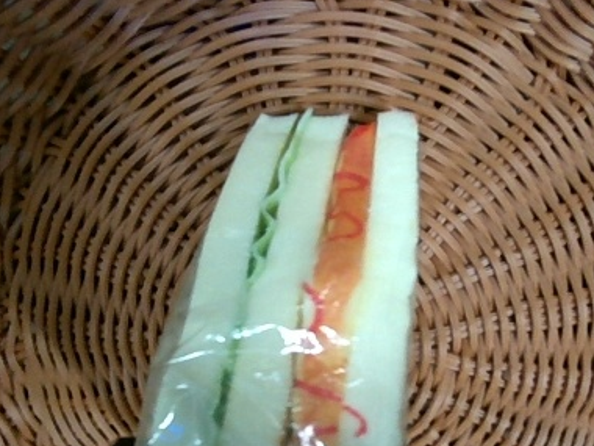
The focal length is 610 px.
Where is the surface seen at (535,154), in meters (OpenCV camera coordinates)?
(0.072, -0.021, 0.179)

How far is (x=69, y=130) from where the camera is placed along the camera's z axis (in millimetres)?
197

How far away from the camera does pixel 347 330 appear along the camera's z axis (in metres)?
0.128

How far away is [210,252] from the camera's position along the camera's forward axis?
0.477 feet

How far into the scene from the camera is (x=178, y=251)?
203mm

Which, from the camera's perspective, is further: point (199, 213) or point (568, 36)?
point (199, 213)

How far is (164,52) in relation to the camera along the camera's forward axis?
0.625ft

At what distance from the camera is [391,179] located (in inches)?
6.02

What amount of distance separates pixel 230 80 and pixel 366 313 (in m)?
0.093

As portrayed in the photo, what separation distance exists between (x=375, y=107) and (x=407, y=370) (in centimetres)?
8.6

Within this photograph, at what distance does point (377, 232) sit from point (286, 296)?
0.090 feet

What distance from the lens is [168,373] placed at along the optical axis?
12.6 centimetres

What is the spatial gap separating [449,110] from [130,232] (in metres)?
0.107

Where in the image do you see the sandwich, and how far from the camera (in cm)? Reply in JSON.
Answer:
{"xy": [289, 402], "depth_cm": 12.0}

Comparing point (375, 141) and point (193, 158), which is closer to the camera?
point (375, 141)

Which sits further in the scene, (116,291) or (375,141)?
(116,291)

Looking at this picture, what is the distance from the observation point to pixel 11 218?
8.05 inches

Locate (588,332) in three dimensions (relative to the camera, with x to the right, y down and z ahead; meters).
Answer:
(0.093, 0.035, 0.185)
